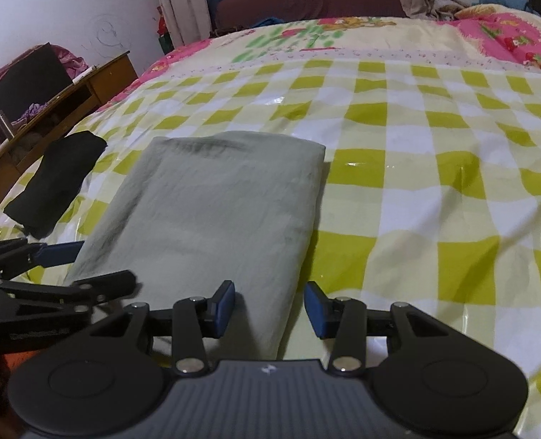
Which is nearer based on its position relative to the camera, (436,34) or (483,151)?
(483,151)

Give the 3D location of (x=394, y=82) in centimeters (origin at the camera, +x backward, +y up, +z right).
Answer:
(-37.7, 23.7, 21.2)

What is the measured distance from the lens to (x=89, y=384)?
0.129 feet

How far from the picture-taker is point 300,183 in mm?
228

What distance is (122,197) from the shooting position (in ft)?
0.76

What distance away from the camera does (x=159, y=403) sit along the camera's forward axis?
0.04 m

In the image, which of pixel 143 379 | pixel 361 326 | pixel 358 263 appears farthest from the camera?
pixel 358 263

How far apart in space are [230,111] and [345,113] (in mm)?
185

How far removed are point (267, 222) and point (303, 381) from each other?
0.518 ft

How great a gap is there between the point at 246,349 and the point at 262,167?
15.9 centimetres

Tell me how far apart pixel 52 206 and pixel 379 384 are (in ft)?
1.71

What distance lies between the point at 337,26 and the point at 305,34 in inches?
6.32

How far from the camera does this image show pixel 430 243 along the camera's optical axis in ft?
0.58

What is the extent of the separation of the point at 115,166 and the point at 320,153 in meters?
0.32

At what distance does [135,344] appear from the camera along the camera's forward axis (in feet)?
0.20

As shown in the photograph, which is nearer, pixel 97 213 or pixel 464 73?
pixel 97 213

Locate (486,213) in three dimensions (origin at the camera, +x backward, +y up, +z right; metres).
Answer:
(-0.176, 0.006, 0.189)

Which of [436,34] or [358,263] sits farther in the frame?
[436,34]

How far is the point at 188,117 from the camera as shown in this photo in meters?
0.44

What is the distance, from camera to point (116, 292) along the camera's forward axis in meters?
0.16

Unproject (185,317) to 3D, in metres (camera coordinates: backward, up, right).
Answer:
(-0.081, -0.033, -0.028)

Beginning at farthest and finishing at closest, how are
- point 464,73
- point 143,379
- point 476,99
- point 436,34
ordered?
1. point 436,34
2. point 464,73
3. point 476,99
4. point 143,379

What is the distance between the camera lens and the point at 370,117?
30.7cm
